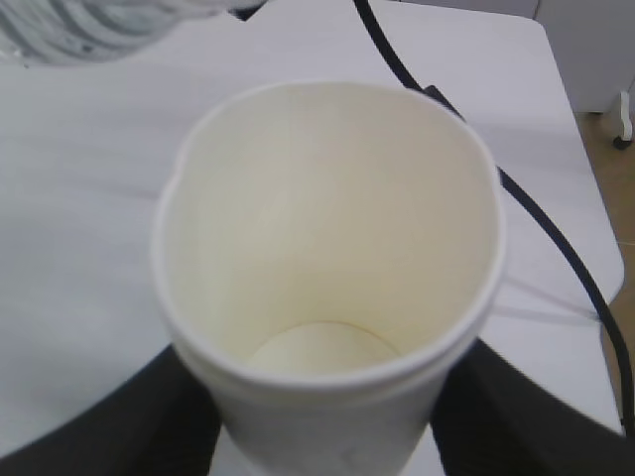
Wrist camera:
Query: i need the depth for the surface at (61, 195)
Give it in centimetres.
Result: 30.1 cm
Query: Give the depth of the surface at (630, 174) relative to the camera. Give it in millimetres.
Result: 1437 mm
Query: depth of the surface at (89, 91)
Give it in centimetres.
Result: 39.3 cm
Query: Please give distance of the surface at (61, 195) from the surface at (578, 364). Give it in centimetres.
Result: 29.8 cm
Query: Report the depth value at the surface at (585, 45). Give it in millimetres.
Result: 1421 mm
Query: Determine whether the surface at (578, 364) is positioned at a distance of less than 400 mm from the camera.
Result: yep
